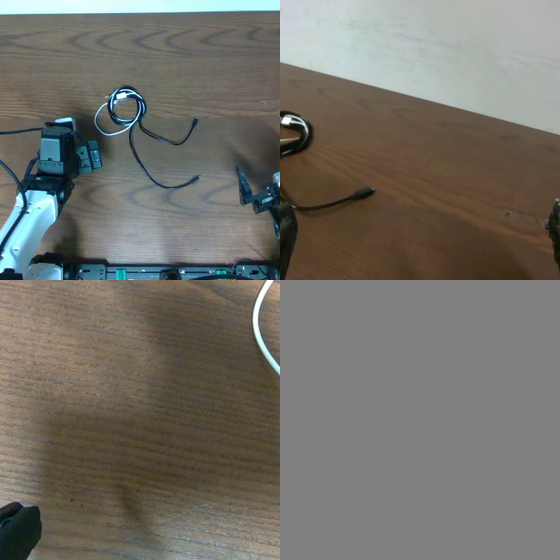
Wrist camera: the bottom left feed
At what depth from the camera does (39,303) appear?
0.546ft

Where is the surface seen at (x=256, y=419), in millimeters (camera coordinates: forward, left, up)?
(152, -59, 0)

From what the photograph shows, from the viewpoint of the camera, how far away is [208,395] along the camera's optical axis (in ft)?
0.509

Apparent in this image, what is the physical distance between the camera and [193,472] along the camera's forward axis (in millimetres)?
149

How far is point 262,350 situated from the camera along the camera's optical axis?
0.157 metres

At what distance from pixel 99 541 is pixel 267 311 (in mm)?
145

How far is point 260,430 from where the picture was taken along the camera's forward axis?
151mm

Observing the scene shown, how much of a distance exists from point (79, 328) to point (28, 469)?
0.073 meters

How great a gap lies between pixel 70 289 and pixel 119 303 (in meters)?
0.026

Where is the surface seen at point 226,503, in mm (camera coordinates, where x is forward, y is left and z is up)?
(146, -42, -40)

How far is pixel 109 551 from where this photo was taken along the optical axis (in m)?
0.145

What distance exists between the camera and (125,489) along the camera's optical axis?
149mm

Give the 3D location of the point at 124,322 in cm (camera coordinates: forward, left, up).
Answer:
(16.3, 0.8, 5.1)

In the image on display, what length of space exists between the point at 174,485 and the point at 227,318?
9.2 cm

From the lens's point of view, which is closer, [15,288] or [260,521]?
[260,521]

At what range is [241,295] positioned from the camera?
16.4 cm

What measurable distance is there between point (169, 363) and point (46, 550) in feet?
0.344

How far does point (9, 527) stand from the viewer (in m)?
0.088

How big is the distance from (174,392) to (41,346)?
7.1cm
